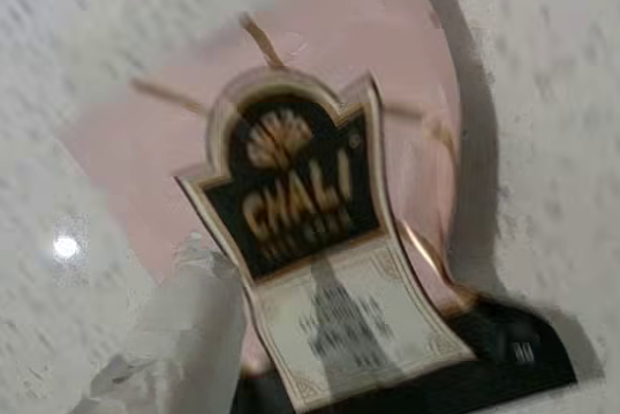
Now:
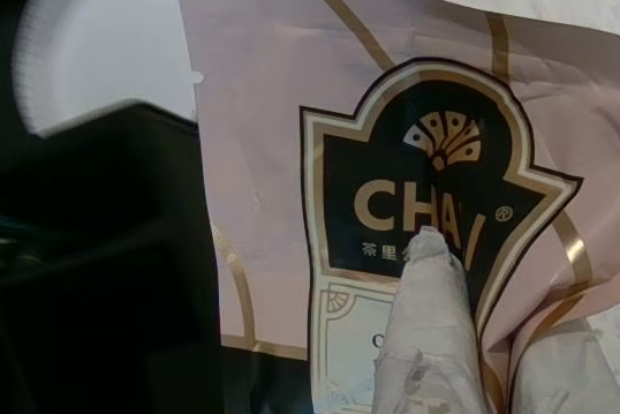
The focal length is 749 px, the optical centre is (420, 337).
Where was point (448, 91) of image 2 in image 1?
moved
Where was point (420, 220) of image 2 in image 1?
moved
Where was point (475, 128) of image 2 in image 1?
moved
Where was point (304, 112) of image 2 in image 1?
moved
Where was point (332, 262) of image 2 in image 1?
moved
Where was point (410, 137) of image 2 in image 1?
moved
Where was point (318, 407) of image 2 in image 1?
moved
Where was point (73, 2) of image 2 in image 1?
out of view
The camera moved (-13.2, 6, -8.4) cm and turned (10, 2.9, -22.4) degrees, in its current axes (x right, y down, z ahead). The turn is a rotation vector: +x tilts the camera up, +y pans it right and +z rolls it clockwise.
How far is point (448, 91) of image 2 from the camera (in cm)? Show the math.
Match in image 1: it moved, so can't triangulate
Estimated depth ≈ 10.9 cm
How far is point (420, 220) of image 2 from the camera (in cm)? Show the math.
Match in image 1: it moved, so can't triangulate
Estimated depth ≈ 11.7 cm
